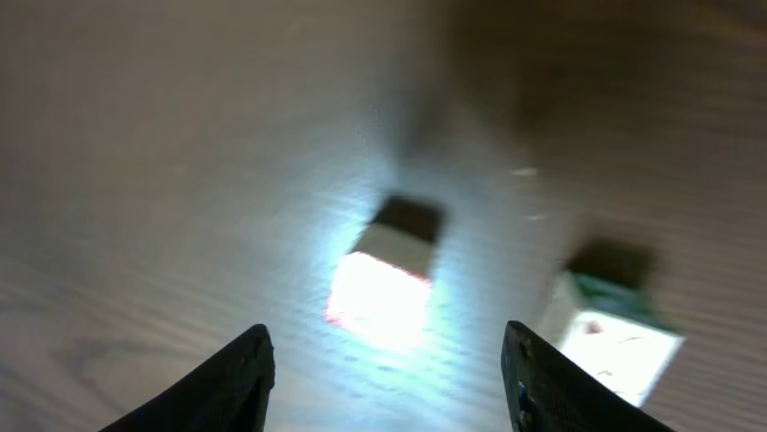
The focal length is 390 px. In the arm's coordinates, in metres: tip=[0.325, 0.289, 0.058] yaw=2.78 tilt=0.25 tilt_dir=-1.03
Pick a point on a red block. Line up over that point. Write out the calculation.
Red block: at (390, 275)
Going straight down, the gripper lands at: (402, 289)
Error right in the image ≈ -0.004 m
Error up in the image ≈ 0.005 m
Image right, in the arm's axes = (cos(yaw), sin(yaw)) = (cos(2.78), sin(2.78)) = (-0.935, 0.354)
Image up, in the arm's axes = (-sin(yaw), cos(yaw)) = (-0.354, -0.935)
Move = error right × image right + error up × image up = -0.004 × (-0.935, 0.354) + 0.005 × (-0.354, -0.935) = (0.002, -0.006) m
New position = tip + move = (0.325, 0.289) + (0.002, -0.006) = (0.327, 0.283) m
Distance to move = √(0.002² + (-0.006)²) = 0.006 m
Lined up already (within 0.02 m)? 0.006 < 0.02, so yes
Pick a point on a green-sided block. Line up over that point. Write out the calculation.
Green-sided block: at (611, 327)
Going straight down, the gripper lands at: (402, 289)
Error right in the image ≈ 0.065 m
Error up in the image ≈ -0.006 m
Image right, in the arm's axes = (cos(yaw), sin(yaw)) = (cos(2.78), sin(2.78)) = (-0.935, 0.354)
Image up, in the arm's axes = (-sin(yaw), cos(yaw)) = (-0.354, -0.935)
Move = error right × image right + error up × image up = 0.065 × (-0.935, 0.354) + (-0.006) × (-0.354, -0.935) = (-0.059, 0.029) m
New position = tip + move = (0.325, 0.289) + (-0.059, 0.029) = (0.266, 0.318) m
Distance to move = √((-0.059)² + 0.029²) = 0.066 m
Lined up already (within 0.02 m)? 0.066 ≥ 0.02, so no
